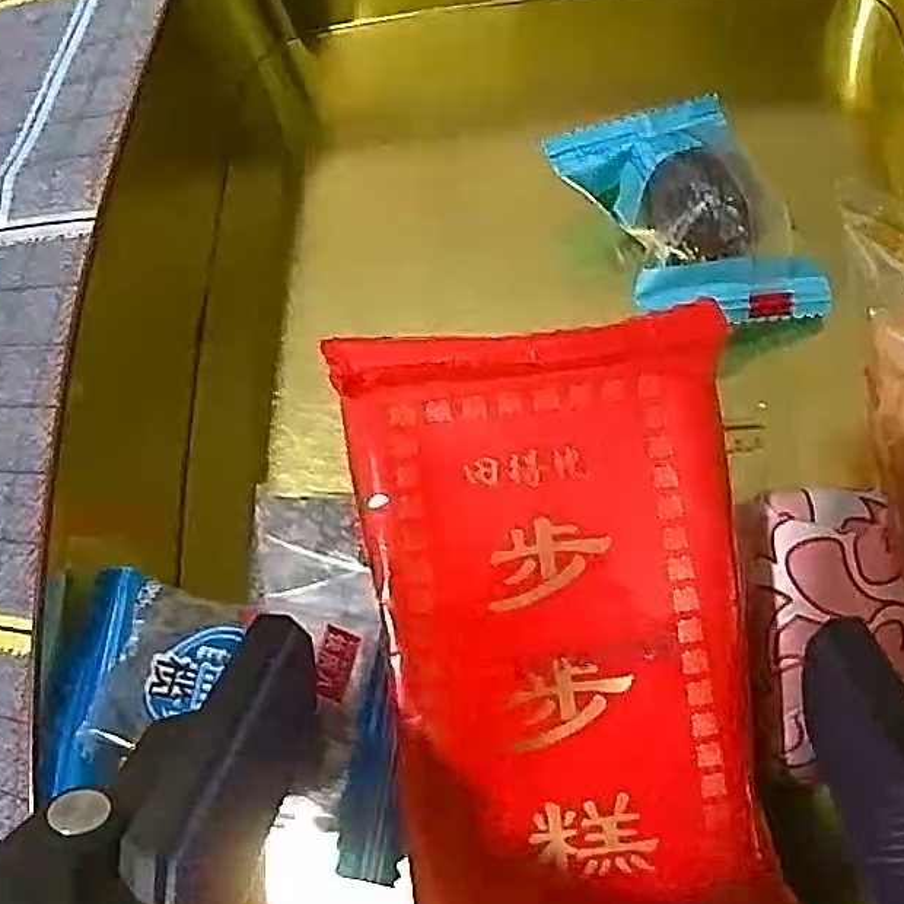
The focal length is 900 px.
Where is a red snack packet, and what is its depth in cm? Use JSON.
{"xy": [541, 490], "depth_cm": 12.6}
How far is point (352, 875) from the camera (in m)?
0.11
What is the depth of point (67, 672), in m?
0.12
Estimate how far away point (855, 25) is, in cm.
21.4
